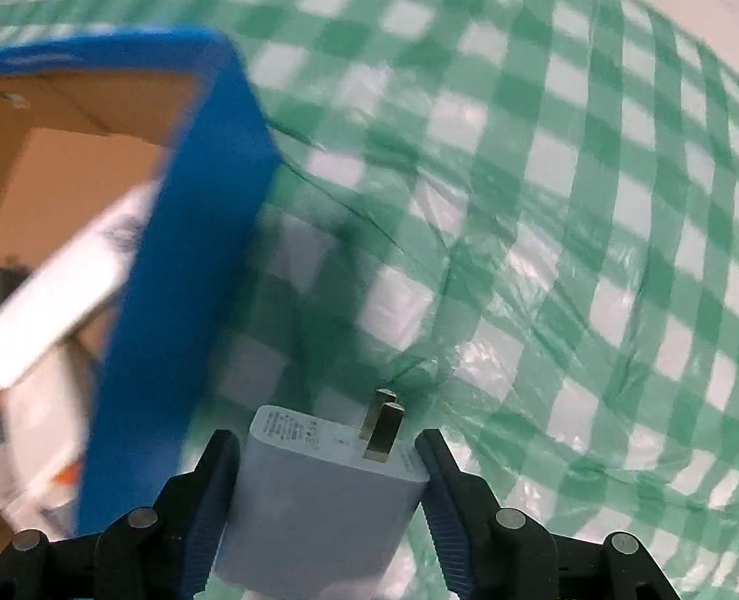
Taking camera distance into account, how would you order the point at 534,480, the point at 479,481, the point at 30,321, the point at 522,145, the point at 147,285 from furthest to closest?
the point at 522,145 → the point at 534,480 → the point at 30,321 → the point at 147,285 → the point at 479,481

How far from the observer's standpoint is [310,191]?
22.0cm

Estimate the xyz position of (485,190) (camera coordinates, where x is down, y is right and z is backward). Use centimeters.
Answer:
(-6.1, 6.5, -21.8)

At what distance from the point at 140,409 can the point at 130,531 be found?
8.6 cm

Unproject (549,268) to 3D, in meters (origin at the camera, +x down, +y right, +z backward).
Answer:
(-0.019, 0.099, -0.210)

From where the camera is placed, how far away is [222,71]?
0.384 feet

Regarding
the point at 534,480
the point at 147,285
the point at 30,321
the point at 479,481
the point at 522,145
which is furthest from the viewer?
the point at 522,145

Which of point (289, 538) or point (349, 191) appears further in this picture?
point (349, 191)

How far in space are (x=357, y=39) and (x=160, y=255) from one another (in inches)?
7.82

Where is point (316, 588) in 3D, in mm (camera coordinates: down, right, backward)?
(80, -13, -93)

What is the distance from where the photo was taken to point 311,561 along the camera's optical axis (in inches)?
3.65

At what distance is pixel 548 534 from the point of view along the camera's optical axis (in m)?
0.07

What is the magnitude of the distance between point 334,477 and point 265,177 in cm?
16.2

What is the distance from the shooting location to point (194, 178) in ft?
0.42

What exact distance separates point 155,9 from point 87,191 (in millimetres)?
166

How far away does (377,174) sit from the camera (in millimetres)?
221

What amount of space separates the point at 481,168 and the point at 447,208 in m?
0.03

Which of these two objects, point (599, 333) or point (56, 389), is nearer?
point (56, 389)

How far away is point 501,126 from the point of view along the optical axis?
0.22 metres

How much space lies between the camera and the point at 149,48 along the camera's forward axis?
4.50 inches

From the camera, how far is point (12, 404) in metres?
0.15

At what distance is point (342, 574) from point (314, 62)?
264 mm

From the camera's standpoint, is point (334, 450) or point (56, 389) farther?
point (56, 389)
